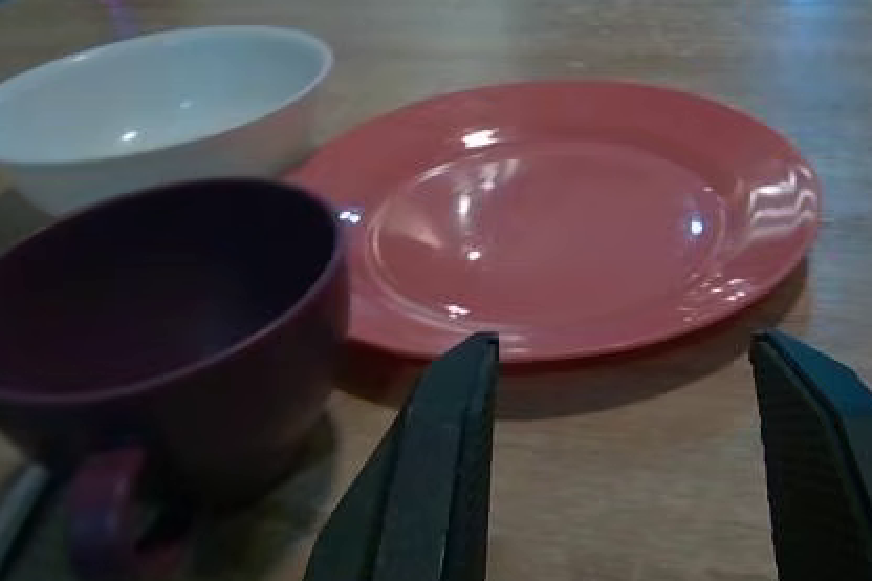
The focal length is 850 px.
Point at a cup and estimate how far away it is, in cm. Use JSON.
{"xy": [212, 384], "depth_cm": 17.8}
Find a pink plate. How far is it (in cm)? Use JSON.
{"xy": [581, 219], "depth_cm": 32.0}
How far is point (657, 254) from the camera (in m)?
0.295
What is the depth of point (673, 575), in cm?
19.1
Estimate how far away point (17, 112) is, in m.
0.364
